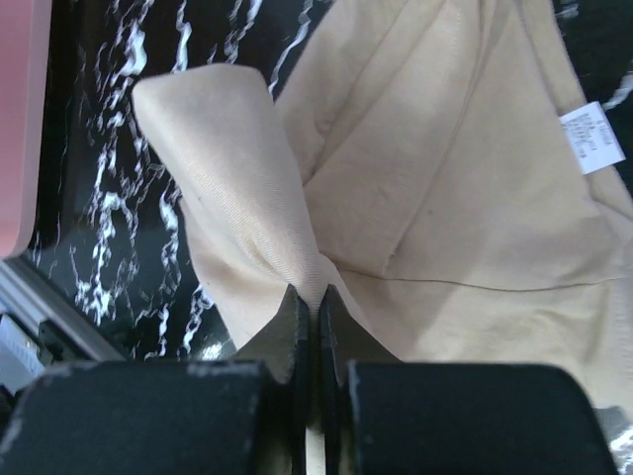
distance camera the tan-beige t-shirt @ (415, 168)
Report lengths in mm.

About 221 mm.

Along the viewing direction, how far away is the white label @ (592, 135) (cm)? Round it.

Around 19 cm.

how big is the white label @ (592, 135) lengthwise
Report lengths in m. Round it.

Around 0.03 m long.

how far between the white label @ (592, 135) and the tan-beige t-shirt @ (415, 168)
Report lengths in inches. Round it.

~3 in

